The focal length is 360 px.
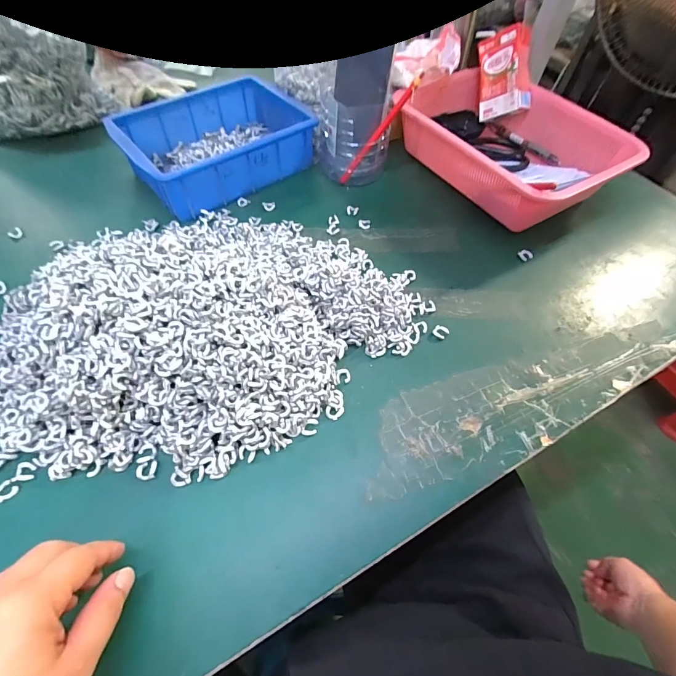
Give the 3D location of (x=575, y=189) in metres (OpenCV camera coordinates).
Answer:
(0.271, -0.169, 0.412)

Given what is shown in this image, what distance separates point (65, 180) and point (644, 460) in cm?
150.8

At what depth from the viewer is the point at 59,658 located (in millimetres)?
189

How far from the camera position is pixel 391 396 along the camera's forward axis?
0.350 metres

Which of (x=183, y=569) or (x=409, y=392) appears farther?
(x=409, y=392)

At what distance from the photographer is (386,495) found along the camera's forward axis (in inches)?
11.79

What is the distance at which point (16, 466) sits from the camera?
30.2cm

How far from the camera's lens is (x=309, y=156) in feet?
1.775

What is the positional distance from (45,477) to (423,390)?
0.336m

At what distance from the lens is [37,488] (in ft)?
0.967

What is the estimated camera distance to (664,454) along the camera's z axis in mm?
1084

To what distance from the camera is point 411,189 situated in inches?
20.98

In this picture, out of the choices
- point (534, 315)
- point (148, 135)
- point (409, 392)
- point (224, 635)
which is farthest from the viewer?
point (148, 135)

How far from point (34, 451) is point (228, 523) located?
0.580ft

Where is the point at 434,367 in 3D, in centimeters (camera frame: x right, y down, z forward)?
(9.9, 3.1, 37.1)

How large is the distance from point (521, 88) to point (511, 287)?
31.8 centimetres

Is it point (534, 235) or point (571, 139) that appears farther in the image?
point (571, 139)

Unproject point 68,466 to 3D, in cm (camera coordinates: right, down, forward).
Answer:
(-22.0, 10.5, 29.5)

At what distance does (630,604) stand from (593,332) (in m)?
0.347

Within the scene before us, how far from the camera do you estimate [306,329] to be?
1.154 feet

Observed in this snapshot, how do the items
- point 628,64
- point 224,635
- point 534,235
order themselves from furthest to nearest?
point 628,64
point 534,235
point 224,635

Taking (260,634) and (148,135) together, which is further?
(148,135)

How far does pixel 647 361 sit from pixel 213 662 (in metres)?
0.471
